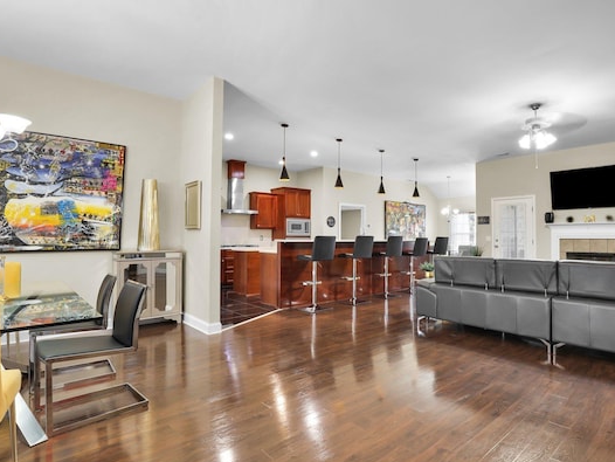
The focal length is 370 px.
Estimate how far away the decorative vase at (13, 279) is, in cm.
247.6
